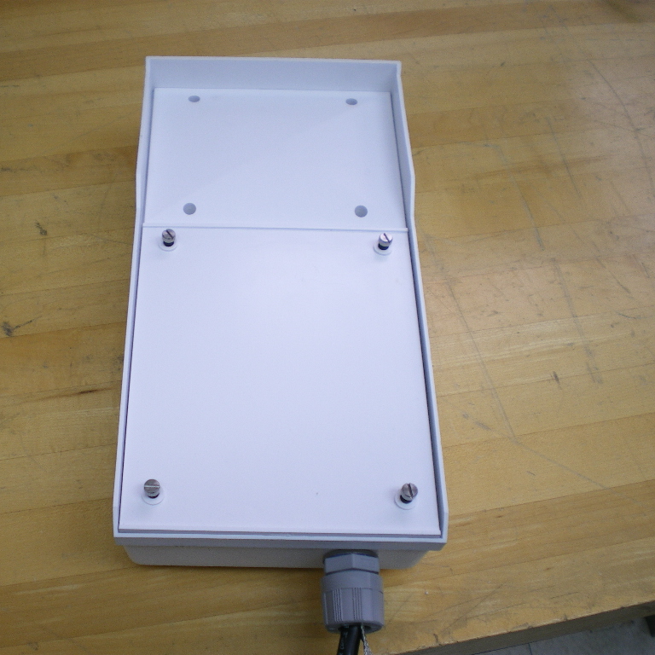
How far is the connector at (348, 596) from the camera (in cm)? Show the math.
Endpoints: (366, 552), (366, 632)
True size ~ 4.4 cm
Size in the image = 632 - 552 = 80 px
Focal length ~ 910 px
Depth = focal length * true size / size in the image = 910 * 4.4 / 80 = 50.1 cm
